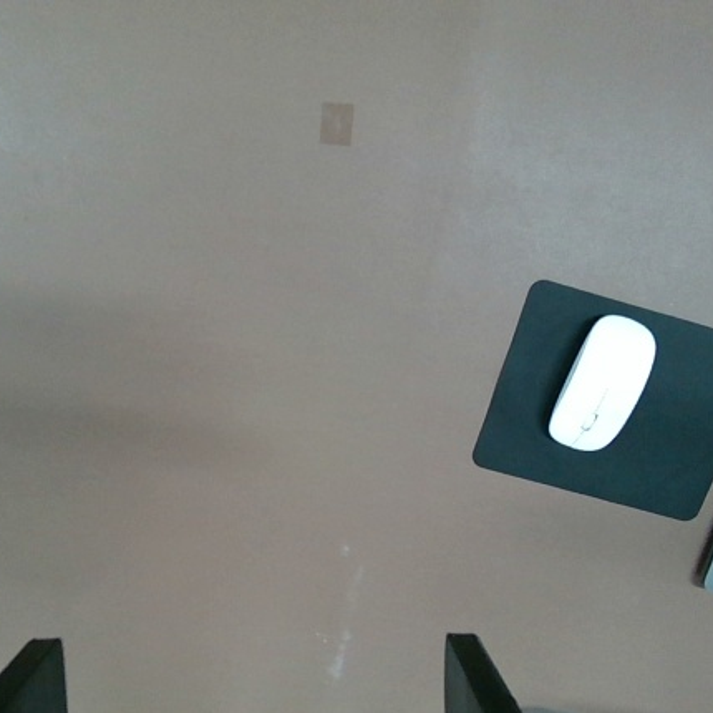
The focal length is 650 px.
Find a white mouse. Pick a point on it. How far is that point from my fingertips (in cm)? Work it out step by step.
Where the fingertips would meet: pixel (258, 648), depth ≈ 16.4 cm
White mouse: pixel (604, 385), depth ≈ 50.4 cm
Ahead = object depth - fingertip depth = 50.4 - 16.4 = 34.0 cm
Right of the fingertips ≈ 25.1 cm
Down from the fingertips ≈ -7.8 cm
Distance = √(ahead² + right² + down²) = √(34.0² + 25.1² + (-7.8)²) = 43.0 cm
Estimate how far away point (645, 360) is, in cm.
50.2
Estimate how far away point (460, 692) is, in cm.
13.4
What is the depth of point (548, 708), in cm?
60.5
